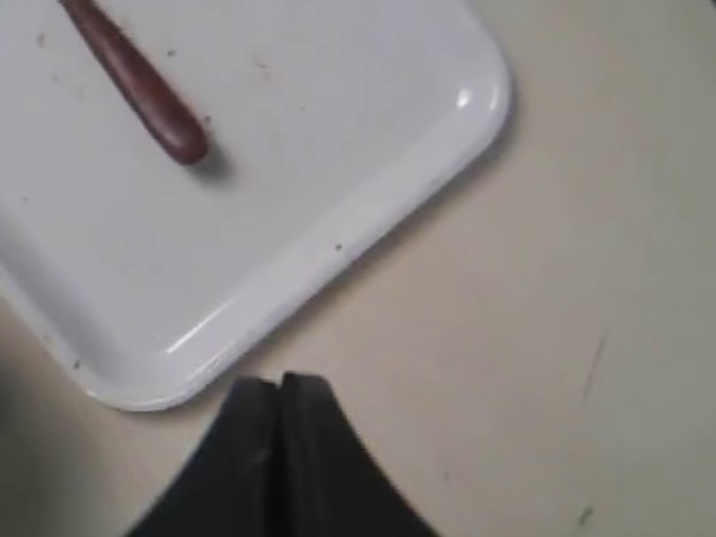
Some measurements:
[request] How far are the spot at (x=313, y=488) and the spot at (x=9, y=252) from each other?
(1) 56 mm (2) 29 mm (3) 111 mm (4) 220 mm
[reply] (4)
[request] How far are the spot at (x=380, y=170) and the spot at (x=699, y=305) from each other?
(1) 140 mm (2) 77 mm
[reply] (1)
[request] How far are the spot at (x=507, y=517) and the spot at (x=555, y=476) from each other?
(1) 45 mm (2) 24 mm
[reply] (2)
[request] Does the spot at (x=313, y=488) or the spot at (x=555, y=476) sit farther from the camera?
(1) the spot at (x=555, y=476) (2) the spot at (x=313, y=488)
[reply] (1)
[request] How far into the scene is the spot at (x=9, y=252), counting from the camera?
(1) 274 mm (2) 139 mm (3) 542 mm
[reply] (1)
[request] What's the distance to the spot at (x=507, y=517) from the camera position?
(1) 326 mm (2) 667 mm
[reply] (1)
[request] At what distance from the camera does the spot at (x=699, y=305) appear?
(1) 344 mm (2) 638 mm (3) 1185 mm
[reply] (1)
